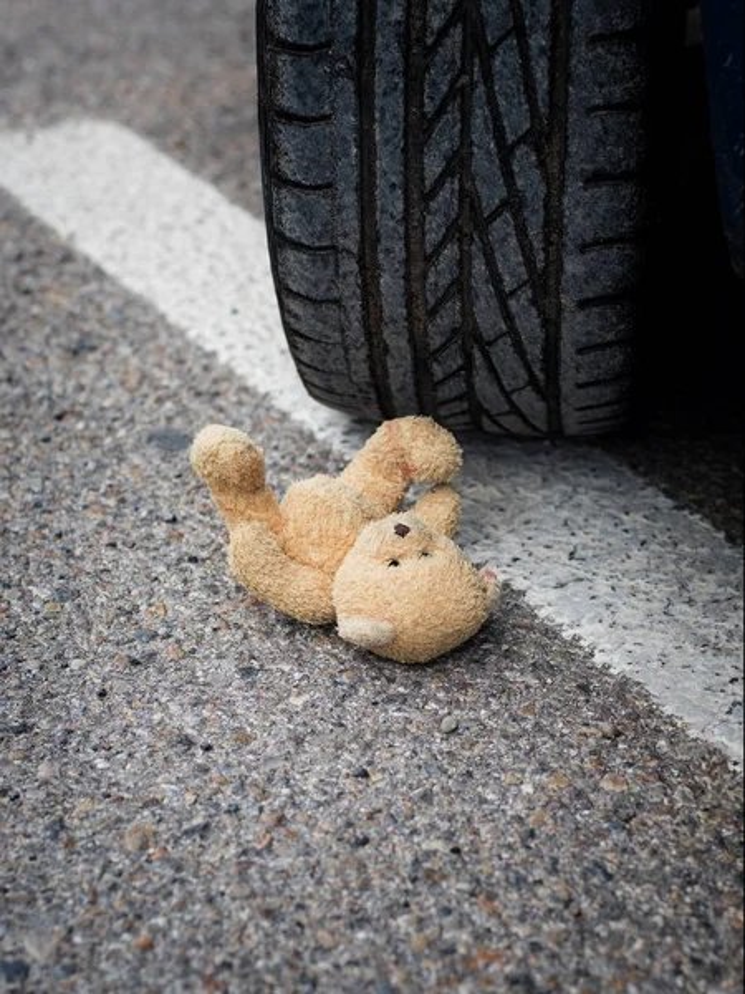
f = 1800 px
Give me the width of the bear's head, please. Roughly is fine. Answer: about 8 centimeters
Does the beige plush bear located at (355, 540) measure wider than 8 centimeters across? Yes or no? Answer: yes
Looking at the bear's leg located at (403, 461), how wide is it? Roughly is fine. Answer: about 4 centimeters
